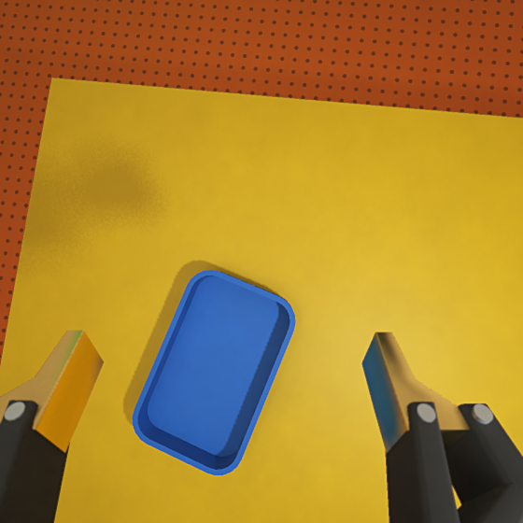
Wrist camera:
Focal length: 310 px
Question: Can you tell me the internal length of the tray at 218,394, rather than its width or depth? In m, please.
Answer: 0.188

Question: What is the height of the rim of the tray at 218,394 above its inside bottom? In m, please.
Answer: 0.025

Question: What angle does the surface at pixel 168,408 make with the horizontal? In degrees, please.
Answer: 0

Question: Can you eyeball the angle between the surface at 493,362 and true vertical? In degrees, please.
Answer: 90

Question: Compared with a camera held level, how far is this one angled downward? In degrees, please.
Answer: 84

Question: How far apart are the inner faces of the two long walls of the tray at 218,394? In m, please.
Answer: 0.115

